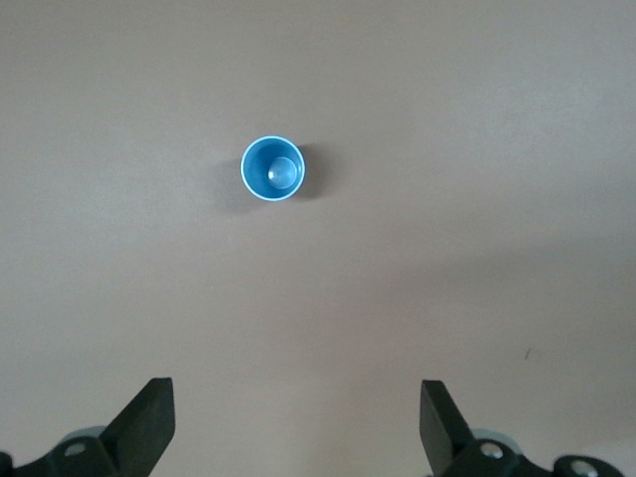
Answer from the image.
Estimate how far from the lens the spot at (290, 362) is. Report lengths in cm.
approx. 64.1 cm
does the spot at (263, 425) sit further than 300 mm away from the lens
yes
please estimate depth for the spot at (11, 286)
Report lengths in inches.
approx. 24.8 in
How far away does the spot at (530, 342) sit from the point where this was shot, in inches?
approx. 25.0 in
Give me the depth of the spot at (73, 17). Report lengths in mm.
approx. 593 mm
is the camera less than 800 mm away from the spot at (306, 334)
yes
